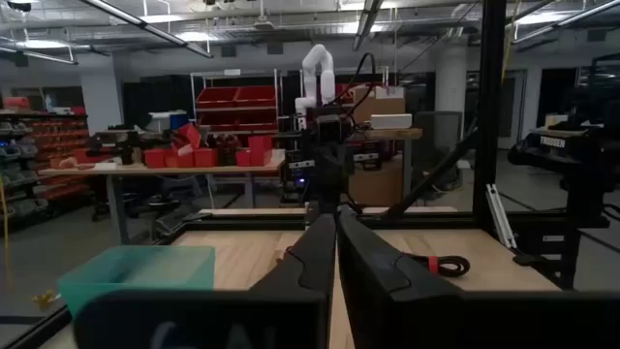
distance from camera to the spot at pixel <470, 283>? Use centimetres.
The depth is 51.3 cm.
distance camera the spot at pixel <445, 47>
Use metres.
4.731 m from the camera.
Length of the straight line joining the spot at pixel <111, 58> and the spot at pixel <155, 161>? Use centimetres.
Just about 343.3 cm.
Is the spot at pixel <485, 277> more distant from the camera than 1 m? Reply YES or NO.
NO.
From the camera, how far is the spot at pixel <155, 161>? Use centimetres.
The camera is 258.7 cm from the spot at pixel <155, 161>.
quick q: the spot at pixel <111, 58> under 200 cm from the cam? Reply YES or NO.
NO.
